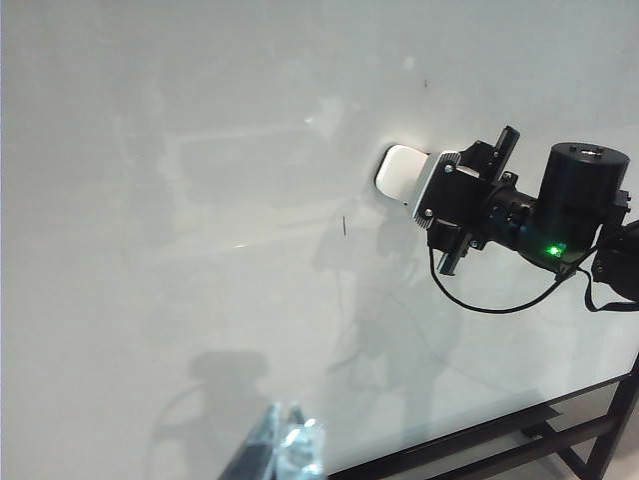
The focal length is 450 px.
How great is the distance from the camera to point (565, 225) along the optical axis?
0.404 metres

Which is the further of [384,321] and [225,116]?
[384,321]

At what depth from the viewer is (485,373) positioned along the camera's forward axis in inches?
29.94

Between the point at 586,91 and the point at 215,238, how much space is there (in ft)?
1.645

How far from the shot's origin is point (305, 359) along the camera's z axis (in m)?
0.621

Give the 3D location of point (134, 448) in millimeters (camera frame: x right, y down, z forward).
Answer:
(-251, 268, 590)

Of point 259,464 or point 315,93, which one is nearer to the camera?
point 315,93

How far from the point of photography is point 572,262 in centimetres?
41.6

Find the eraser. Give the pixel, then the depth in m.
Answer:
(401, 171), 0.534 m

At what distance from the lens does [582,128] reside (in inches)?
23.93

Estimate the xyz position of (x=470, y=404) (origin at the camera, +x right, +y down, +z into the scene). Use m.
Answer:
(0.247, 0.282, 0.786)

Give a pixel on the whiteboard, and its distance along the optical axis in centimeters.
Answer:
(151, 149), 44.2 centimeters

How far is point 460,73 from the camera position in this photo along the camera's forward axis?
51.4 cm

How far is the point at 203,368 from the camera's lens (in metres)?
0.573

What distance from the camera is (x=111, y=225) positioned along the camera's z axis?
46.2 cm

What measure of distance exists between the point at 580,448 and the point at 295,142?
89.7 centimetres

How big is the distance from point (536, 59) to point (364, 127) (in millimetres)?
228

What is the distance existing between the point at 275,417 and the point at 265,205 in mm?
325

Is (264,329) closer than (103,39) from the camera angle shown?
No
